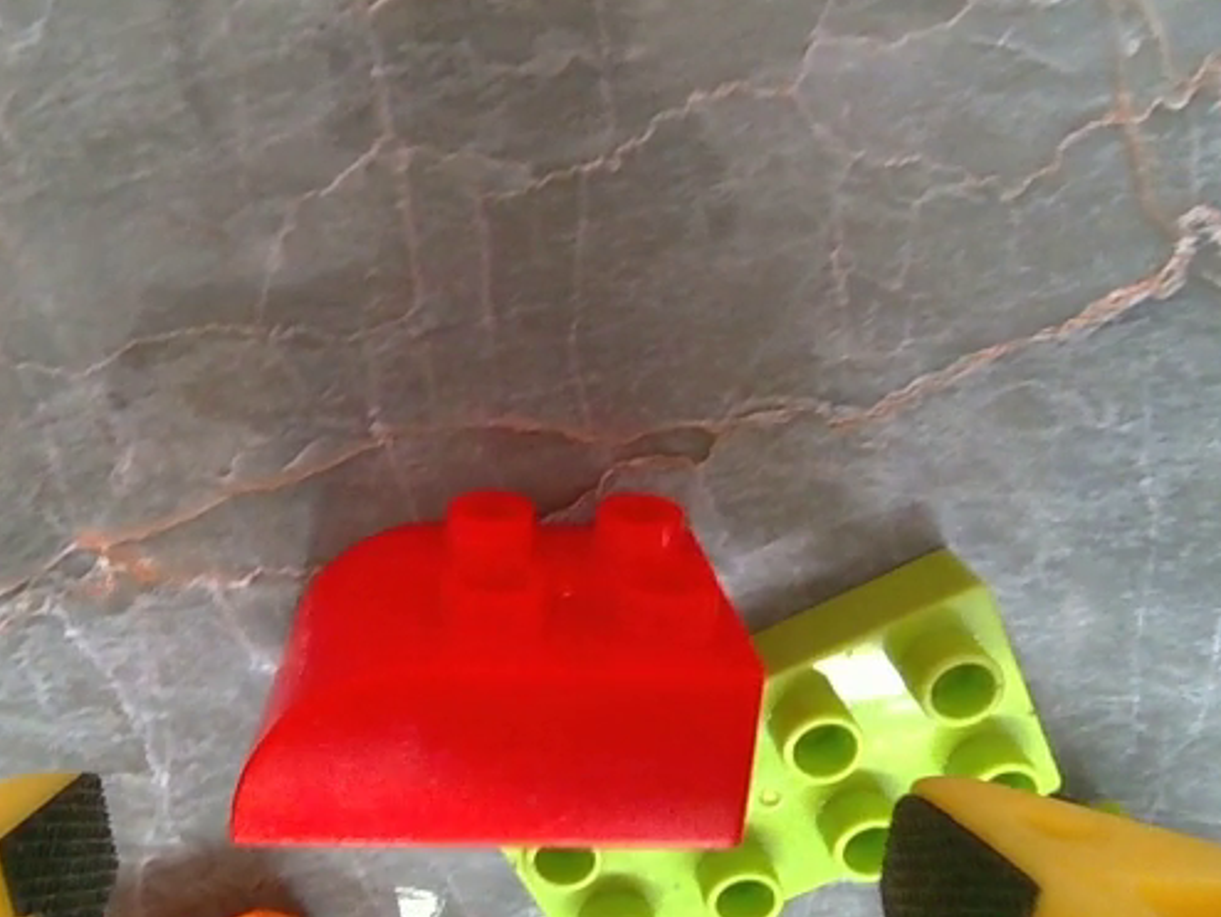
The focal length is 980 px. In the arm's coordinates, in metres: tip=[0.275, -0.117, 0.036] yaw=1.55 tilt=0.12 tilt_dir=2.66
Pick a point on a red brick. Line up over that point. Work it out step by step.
Red brick: at (498, 693)
Where the gripper would land: (497, 819)
Gap right in the image ≈ 0.000 m
Gap up in the image ≈ 0.016 m
Image right, in the arm's axes = (cos(yaw), sin(yaw)) = (cos(1.55), sin(1.55)) = (0.021, 1.000)
Image up, in the arm's axes = (-sin(yaw), cos(yaw)) = (-1.000, 0.021)
Move = gap right × image right + gap up × image up = 0.000 × (0.021, 1.000) + 0.016 × (-1.000, 0.021) = (-0.016, 0.000) m
Target = tip + move = (0.275, -0.117) + (-0.016, 0.000) = (0.259, -0.117) m
Length of the move = √((-0.016)² + 0.000²) = 0.016 m
Lined up to begin with (within 0.02 m)? 0.016 < 0.02, so yes
